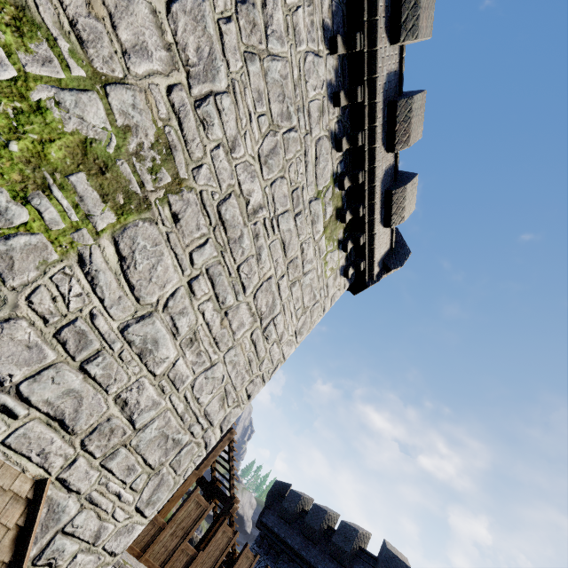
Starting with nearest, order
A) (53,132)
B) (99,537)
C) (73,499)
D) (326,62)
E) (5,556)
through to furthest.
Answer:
(53,132) < (5,556) < (73,499) < (99,537) < (326,62)

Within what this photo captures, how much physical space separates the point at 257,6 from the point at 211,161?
101 inches

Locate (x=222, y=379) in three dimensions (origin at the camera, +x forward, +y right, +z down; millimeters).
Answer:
(6082, -1321, 2043)

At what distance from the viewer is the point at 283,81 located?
17.6 ft

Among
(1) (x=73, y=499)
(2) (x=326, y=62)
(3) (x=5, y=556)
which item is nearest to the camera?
(3) (x=5, y=556)

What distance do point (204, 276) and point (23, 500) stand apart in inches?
145

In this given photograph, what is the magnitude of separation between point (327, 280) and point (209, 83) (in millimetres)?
5961

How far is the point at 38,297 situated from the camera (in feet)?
10.7

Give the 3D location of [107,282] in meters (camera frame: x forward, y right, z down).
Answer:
(3.80, -2.36, -0.02)

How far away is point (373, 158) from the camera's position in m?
8.10

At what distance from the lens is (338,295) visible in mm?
9695

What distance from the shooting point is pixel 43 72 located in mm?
2844

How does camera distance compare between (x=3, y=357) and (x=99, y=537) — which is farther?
(x=99, y=537)

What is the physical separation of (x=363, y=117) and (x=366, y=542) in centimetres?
2160

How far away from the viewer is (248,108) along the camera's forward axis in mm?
4910

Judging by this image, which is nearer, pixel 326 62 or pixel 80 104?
pixel 80 104

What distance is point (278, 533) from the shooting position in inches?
764

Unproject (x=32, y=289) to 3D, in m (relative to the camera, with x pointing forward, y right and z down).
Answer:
(3.20, -2.83, 0.06)

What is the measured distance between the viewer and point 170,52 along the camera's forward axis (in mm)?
3721

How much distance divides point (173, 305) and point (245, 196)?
237 cm

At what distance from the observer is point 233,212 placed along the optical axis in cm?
521

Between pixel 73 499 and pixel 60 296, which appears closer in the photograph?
pixel 60 296

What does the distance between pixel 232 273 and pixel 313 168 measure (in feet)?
10.9
